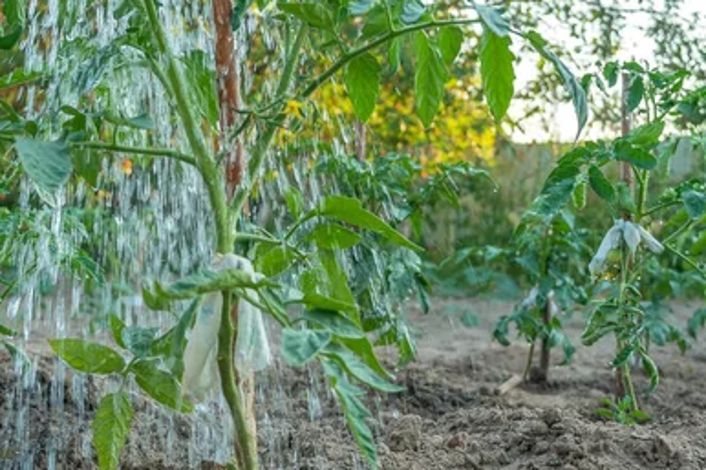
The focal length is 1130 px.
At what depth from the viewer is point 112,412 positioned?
2403 millimetres

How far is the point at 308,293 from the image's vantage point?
2199 mm

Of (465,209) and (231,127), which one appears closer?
(231,127)

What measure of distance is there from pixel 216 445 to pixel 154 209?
74cm

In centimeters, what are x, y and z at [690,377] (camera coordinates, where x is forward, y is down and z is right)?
(530, 67, 158)

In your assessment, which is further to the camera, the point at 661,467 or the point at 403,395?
the point at 403,395

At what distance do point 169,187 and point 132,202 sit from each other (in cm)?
132

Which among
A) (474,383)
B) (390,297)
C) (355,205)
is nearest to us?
(355,205)

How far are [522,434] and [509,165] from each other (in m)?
7.13

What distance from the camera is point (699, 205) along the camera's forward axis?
337 centimetres

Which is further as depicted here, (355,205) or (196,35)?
(196,35)

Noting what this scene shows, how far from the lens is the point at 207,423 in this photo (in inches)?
133

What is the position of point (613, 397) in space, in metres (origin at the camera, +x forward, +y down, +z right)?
(4.48, 0.64, 1.03)

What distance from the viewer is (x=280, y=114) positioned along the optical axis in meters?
2.47

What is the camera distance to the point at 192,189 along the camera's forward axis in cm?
321

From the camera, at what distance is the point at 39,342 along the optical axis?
5.60m

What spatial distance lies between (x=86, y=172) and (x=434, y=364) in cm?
329

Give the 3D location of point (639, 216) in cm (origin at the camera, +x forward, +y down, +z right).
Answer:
(372, -6, 94)

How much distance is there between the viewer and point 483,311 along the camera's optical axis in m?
8.55

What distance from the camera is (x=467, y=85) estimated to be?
26.4 feet

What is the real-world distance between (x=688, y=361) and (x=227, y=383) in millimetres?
4078

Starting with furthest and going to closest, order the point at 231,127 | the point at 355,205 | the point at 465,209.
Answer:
the point at 465,209, the point at 231,127, the point at 355,205

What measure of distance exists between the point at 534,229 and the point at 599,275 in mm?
588
